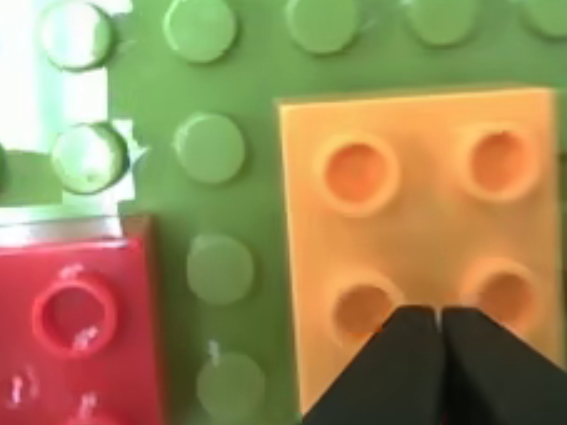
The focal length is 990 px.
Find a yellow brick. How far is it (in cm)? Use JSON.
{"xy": [423, 246], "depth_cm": 11.5}
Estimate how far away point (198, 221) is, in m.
0.13
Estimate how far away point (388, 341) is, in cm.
9.4
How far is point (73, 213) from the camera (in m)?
0.13
